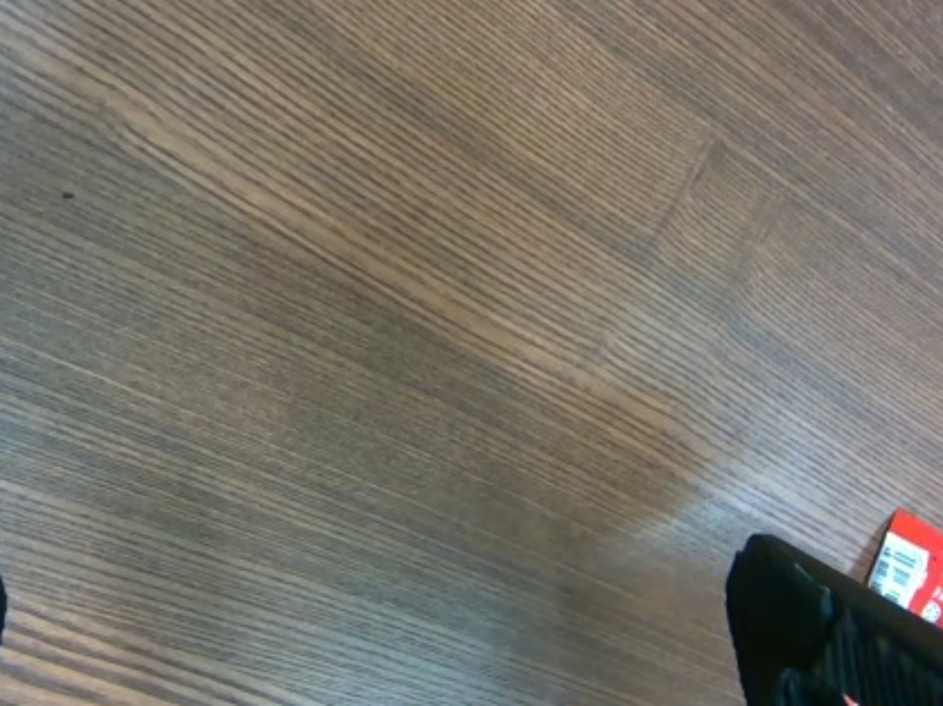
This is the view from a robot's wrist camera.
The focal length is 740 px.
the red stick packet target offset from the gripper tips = 23.0 cm right, 15.5 cm down, 15.2 cm forward
